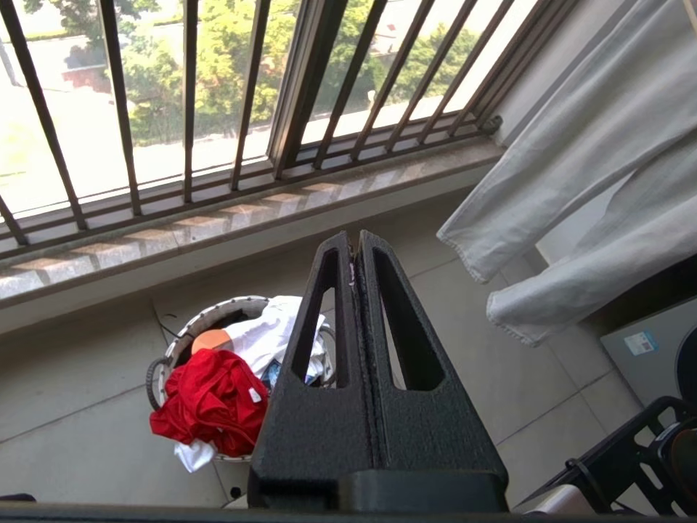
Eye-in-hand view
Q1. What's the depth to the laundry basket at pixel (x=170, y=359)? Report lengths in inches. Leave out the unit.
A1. 40.4

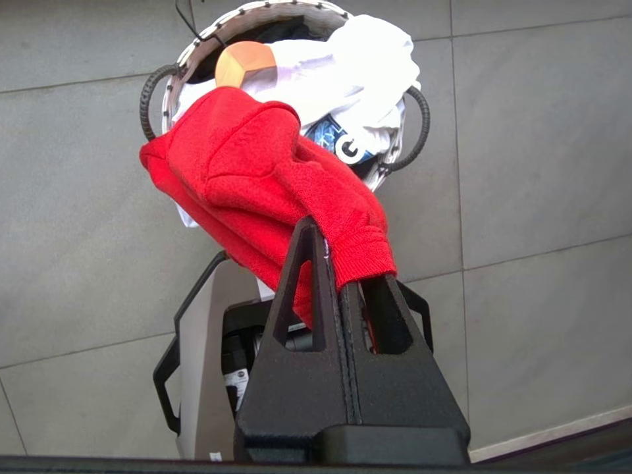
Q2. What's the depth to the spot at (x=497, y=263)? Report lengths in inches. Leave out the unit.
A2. 50.5

